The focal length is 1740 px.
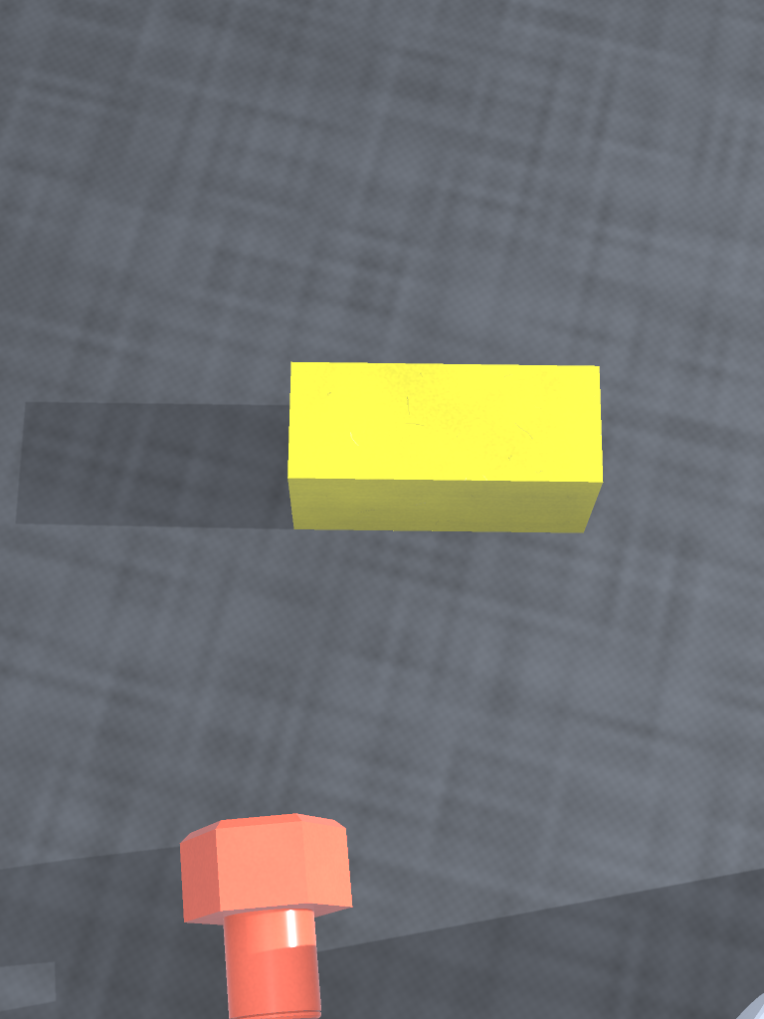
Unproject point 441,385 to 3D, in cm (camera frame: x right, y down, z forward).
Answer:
(1.3, -2.8, 39.0)

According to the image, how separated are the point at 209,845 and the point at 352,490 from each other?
8.4 cm

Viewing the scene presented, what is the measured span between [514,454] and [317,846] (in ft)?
0.312

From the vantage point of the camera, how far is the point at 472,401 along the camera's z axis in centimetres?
38.8

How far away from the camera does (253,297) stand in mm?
436

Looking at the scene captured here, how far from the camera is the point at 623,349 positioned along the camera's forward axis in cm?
43.2

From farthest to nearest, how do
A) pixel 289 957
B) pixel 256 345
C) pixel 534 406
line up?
pixel 256 345 → pixel 534 406 → pixel 289 957

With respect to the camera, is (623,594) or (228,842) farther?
(623,594)

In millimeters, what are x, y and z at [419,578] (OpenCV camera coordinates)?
(9, 16, 413)

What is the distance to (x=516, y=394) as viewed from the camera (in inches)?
15.32

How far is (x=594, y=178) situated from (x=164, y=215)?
11.0 cm

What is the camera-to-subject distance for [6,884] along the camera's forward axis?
0.389 m

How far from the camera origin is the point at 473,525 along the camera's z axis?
16.24 inches

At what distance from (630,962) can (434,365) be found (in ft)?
0.457

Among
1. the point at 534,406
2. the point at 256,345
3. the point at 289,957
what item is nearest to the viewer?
the point at 289,957

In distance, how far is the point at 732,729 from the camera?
0.402m

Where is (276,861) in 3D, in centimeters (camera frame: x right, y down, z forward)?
(-2.2, 7.3, 36.0)

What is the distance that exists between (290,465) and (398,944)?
0.356 ft

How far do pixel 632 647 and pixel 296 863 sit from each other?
0.099 m

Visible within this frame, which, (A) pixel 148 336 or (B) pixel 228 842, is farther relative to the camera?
(A) pixel 148 336

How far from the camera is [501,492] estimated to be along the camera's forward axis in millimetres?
389

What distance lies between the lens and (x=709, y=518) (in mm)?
418

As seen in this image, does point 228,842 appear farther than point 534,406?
No
